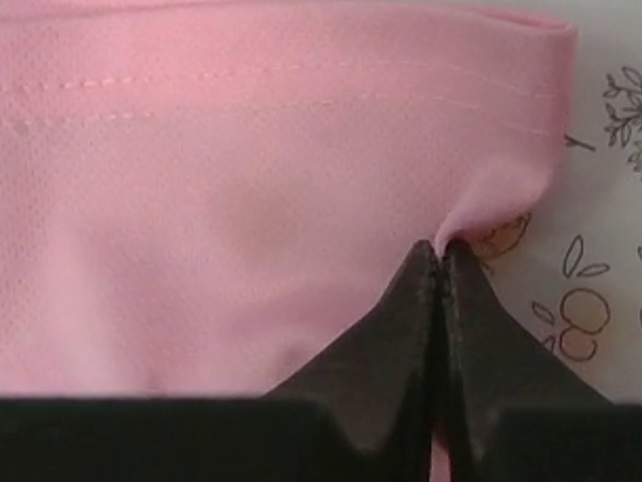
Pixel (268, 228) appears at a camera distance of 15.8 cm.
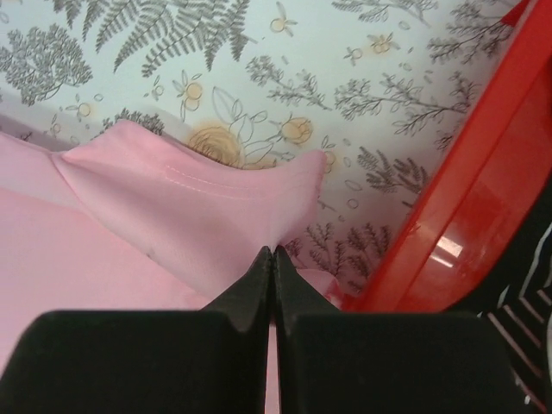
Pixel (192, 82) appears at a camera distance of 22.0 cm.
